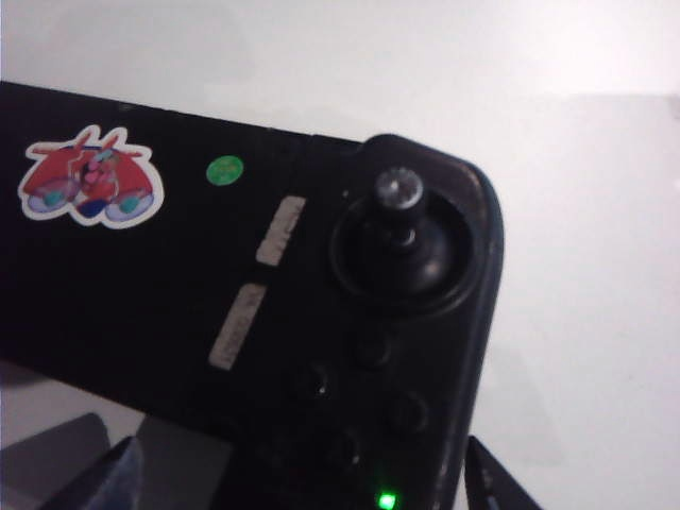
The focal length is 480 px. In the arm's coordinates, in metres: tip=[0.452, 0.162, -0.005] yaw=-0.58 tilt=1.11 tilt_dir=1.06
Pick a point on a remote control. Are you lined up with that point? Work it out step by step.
Remote control: pixel (277, 291)
Where the gripper would land if it went straight down: (301, 441)
Error right in the image ≈ -0.006 m
Error up in the image ≈ 0.029 m
Image right, in the arm's axes = (cos(yaw), sin(yaw)) = (cos(-0.58), sin(-0.58)) = (0.836, -0.548)
Image up, in the arm's axes = (-sin(yaw), cos(yaw)) = (0.548, 0.836)
Move = error right · image right + error up · image up = -0.006 · (0.836, -0.548) + 0.029 · (0.548, 0.836) = (0.011, 0.028) m
Target = tip + move = (0.452, 0.162) + (0.011, 0.028) = (0.463, 0.190) m
Length of the move = √(0.011² + 0.028²) = 0.030 m
Lined up (within 0.02 m)? 0.030 ≥ 0.02, so no
